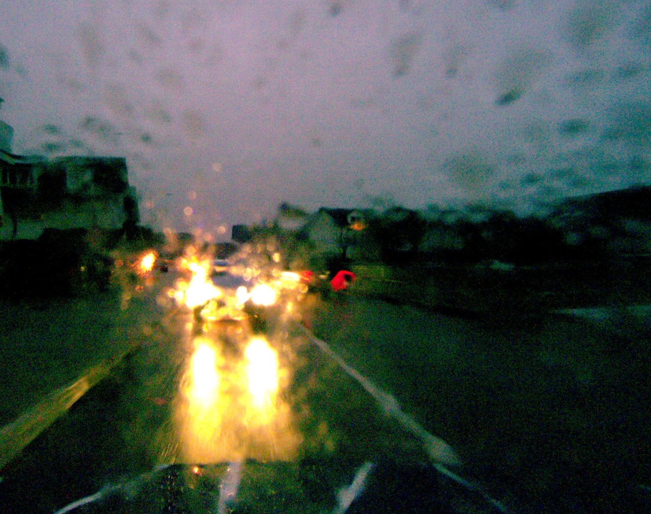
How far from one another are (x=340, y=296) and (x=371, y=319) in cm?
340

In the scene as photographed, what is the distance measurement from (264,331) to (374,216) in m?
51.5

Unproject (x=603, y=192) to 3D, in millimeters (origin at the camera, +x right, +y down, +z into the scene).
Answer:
(27129, -6481, 48099)

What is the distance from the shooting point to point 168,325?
10.0 metres

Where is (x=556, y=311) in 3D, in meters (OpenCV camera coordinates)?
(5.01, 1.25, 10.41)

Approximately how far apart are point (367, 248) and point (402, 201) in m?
8.75

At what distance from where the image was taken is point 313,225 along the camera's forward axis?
69.5 m

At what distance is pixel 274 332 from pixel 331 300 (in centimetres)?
535

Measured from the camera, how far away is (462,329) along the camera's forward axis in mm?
9644

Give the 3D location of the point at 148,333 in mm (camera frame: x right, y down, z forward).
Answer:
(-4112, 1766, 8484)

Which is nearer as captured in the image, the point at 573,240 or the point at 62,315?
the point at 62,315

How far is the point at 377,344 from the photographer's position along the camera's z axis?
7.92m

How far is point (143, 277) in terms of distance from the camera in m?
26.7

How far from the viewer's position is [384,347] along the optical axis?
7664 millimetres

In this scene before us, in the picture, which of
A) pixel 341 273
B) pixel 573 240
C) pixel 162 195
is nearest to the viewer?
pixel 341 273

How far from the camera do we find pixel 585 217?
44177 millimetres

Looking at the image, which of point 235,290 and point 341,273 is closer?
point 235,290

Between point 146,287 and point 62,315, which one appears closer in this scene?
point 62,315

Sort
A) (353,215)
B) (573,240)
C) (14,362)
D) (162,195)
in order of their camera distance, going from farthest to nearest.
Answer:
(353,215)
(573,240)
(162,195)
(14,362)

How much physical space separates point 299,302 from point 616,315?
27.9ft

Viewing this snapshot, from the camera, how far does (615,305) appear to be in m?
10.9

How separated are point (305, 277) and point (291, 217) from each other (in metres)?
66.3

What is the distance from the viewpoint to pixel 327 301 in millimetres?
15207
